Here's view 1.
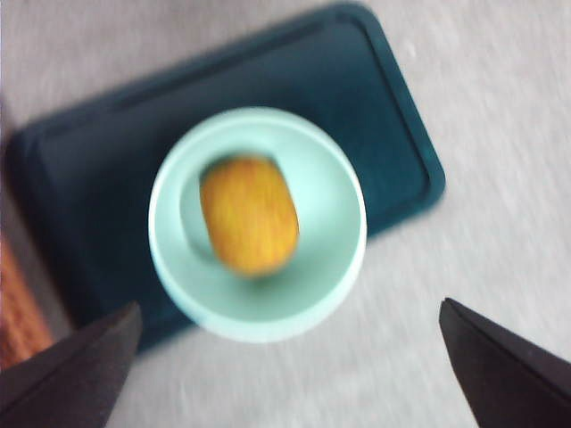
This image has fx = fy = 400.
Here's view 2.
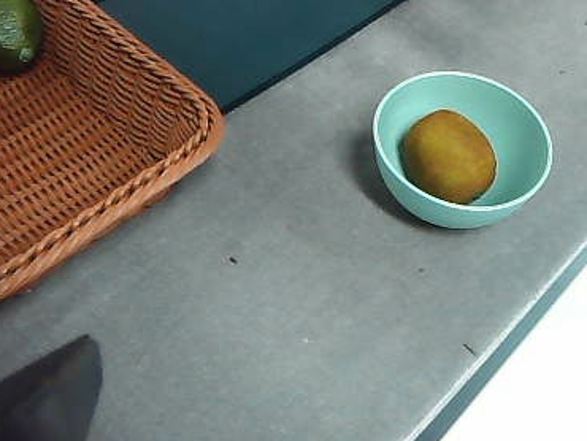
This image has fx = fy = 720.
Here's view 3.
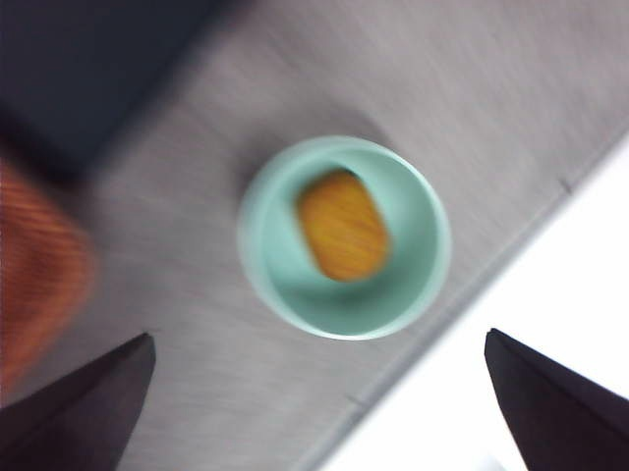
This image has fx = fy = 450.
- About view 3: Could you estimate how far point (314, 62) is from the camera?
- About 31.3 centimeters.
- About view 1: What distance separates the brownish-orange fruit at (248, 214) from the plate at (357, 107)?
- About 12.3 centimeters.
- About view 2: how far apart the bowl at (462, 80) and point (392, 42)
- About 10.7 centimeters.
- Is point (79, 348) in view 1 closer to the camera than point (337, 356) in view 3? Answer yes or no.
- Yes.
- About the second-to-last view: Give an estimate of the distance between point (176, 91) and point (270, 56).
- About 13.0 centimeters.
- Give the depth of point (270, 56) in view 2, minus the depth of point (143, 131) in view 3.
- 24.9 centimeters.
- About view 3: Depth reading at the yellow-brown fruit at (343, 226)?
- About 28.2 centimeters.
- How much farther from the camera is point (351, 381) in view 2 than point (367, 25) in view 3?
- 11.5 centimeters.
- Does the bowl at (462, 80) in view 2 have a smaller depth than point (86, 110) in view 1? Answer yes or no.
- No.
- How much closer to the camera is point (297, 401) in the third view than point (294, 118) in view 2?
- 19.9 centimeters.
